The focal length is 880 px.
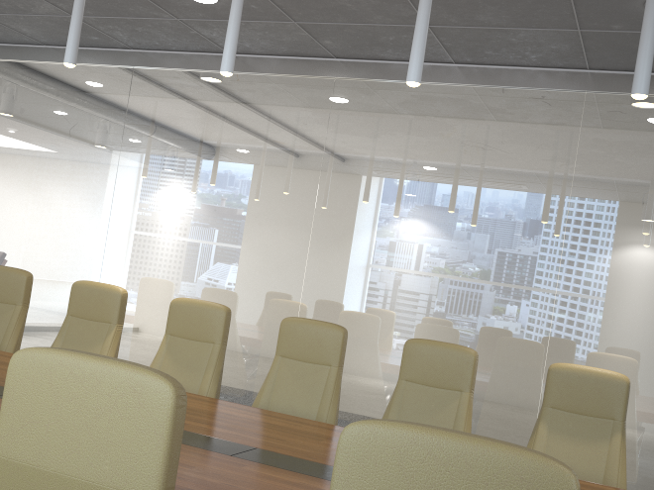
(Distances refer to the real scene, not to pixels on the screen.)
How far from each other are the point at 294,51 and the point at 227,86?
751 millimetres

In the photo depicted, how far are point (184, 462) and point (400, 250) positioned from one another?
4.06m

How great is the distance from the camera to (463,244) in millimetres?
6893

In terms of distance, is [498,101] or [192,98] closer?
[498,101]

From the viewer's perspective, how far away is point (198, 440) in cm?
369

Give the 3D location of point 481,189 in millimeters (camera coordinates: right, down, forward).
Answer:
(1187, -428, 6885)

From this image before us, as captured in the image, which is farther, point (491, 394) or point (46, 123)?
point (46, 123)

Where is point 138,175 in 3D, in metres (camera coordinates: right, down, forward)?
(-1.72, -0.63, 7.95)

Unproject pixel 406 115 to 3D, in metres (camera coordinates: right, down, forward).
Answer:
(0.64, -1.04, 7.15)

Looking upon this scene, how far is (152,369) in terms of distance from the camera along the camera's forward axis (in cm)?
182

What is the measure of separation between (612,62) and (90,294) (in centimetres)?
402

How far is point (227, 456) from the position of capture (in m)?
3.46

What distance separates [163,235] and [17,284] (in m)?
1.86

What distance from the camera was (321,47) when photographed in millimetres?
7066

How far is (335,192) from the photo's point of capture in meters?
7.29

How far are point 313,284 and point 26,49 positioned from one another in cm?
381

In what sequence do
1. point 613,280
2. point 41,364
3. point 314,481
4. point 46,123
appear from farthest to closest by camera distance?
point 46,123, point 613,280, point 314,481, point 41,364

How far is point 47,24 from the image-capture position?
7574 mm

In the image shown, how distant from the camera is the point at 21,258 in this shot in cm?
832

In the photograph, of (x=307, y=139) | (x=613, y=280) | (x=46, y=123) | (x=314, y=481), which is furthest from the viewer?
(x=46, y=123)

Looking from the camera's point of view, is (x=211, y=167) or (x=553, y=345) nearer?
(x=553, y=345)

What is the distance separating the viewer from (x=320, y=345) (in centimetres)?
532

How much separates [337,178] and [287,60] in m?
1.13
